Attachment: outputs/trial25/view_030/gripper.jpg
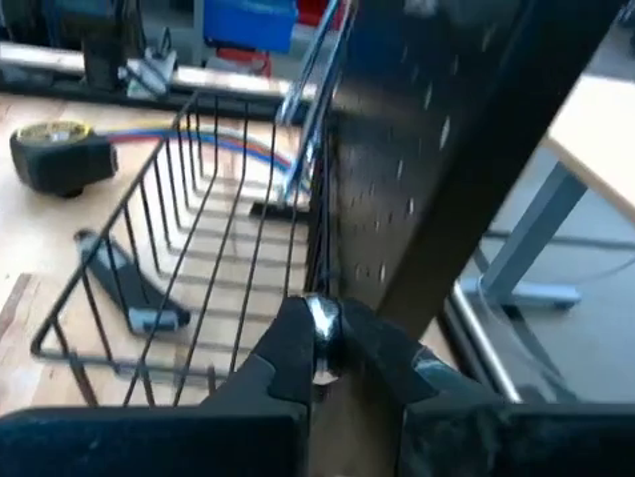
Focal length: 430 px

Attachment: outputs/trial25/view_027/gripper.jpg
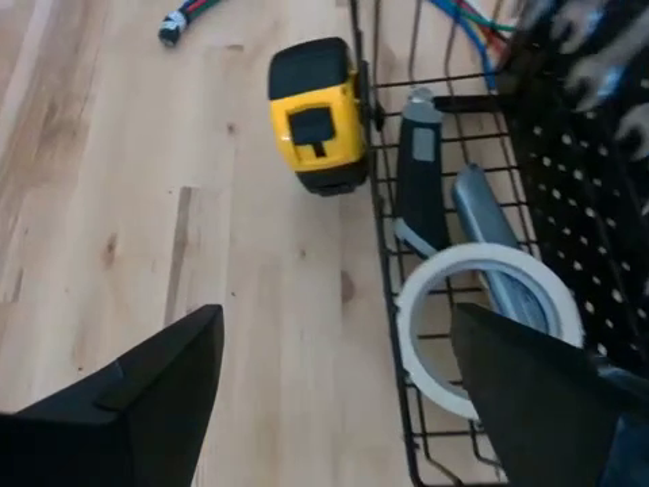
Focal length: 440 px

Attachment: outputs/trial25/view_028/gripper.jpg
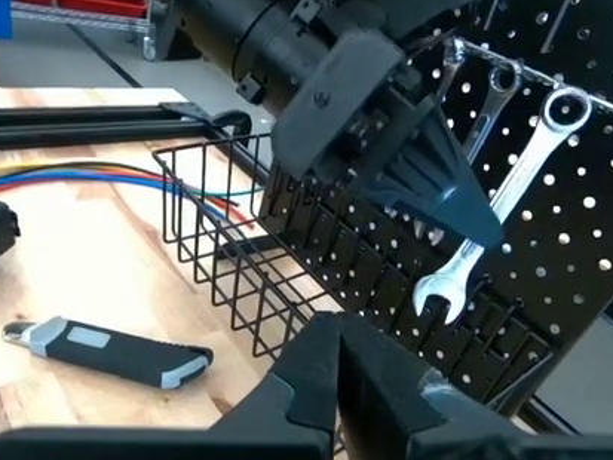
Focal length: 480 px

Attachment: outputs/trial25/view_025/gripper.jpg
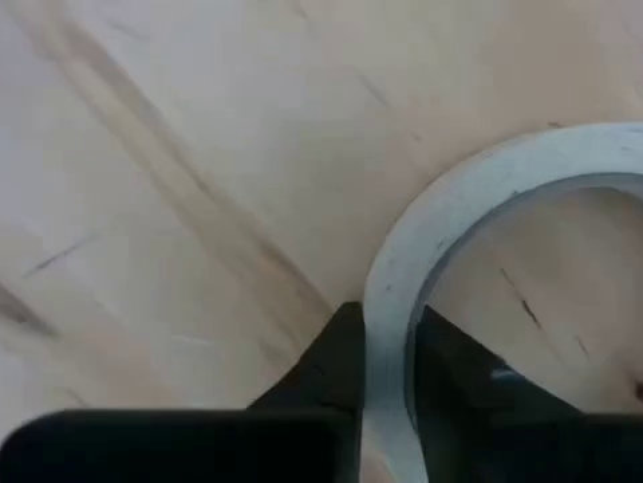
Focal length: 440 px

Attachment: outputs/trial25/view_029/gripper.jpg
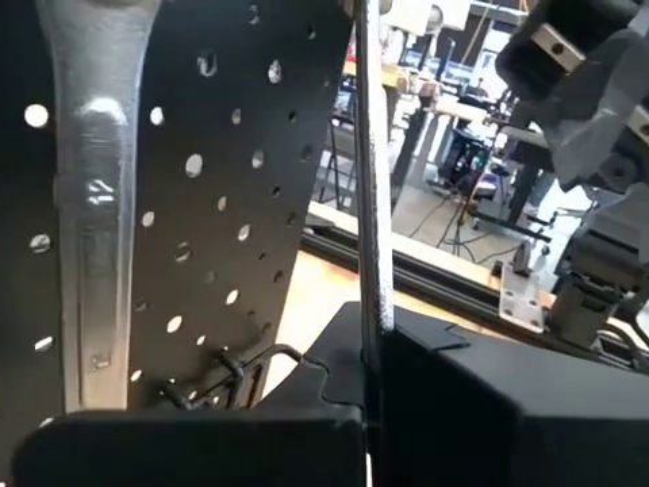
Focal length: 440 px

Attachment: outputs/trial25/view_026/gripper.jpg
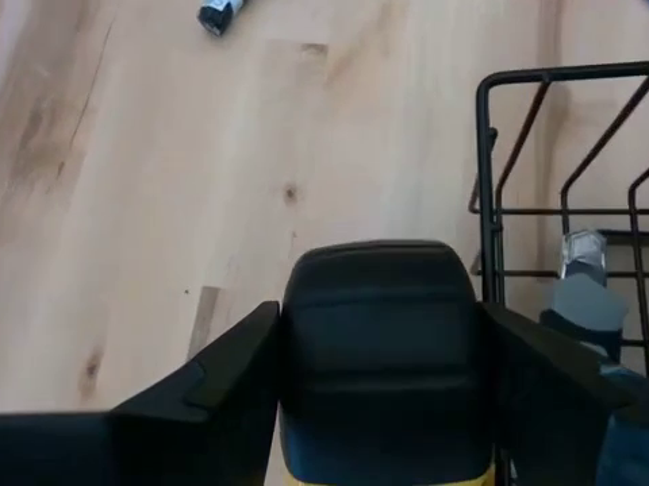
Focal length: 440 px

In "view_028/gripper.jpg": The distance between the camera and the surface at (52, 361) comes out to 334 mm.
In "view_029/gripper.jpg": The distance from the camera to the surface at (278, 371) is 368 mm.
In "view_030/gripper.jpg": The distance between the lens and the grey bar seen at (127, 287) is 327 mm.
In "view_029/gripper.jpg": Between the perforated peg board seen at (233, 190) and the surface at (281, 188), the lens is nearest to the perforated peg board seen at (233, 190).
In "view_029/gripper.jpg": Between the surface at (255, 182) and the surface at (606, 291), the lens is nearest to the surface at (255, 182).
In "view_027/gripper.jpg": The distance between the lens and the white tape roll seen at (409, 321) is 264 mm.
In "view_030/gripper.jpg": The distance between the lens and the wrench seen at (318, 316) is 98 mm.
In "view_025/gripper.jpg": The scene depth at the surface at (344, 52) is 97 mm.
